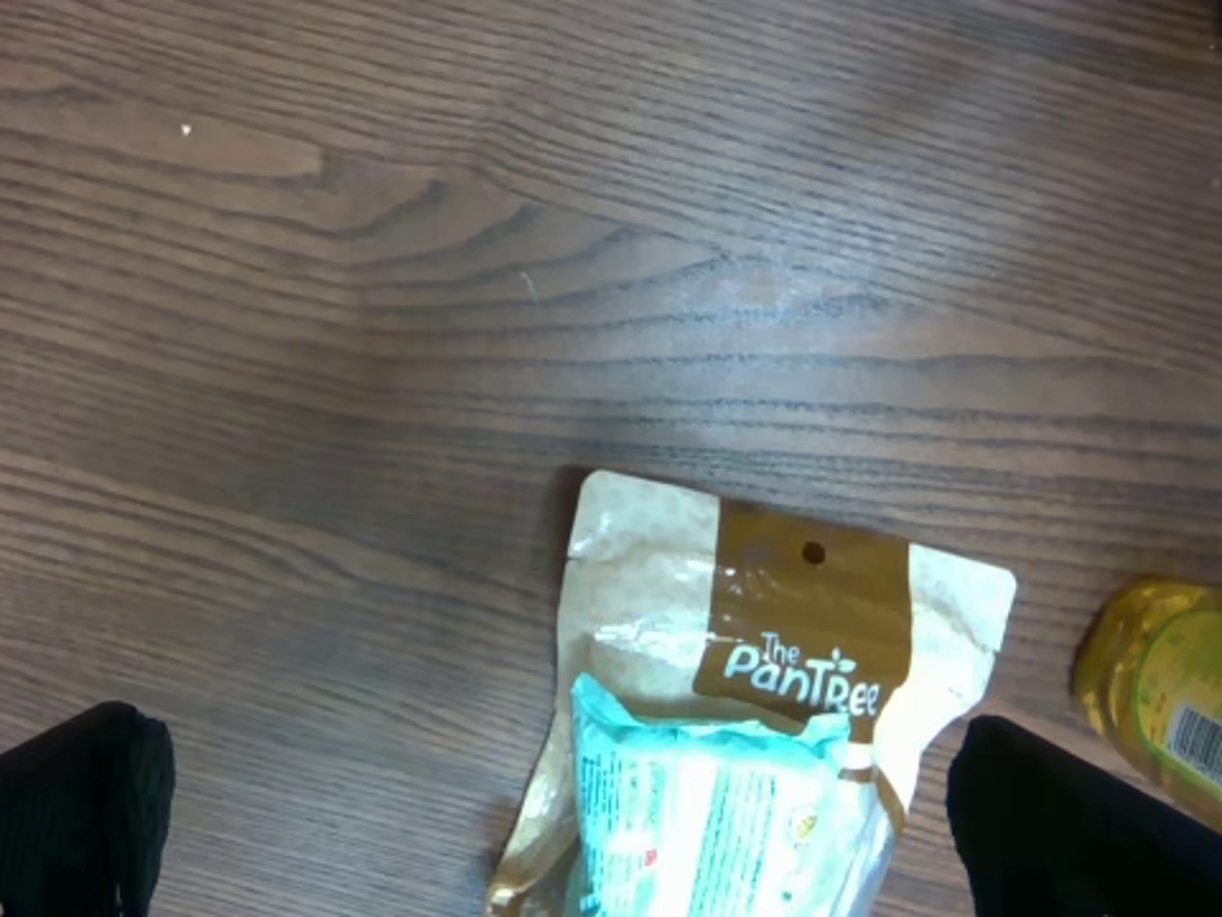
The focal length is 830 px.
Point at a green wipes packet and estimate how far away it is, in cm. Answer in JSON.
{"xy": [703, 793], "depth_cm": 23.0}
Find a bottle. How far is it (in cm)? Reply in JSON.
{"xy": [1218, 689], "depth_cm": 22.7}
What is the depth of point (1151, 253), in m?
0.261
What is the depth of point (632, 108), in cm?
25.8
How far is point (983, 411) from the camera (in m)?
0.270
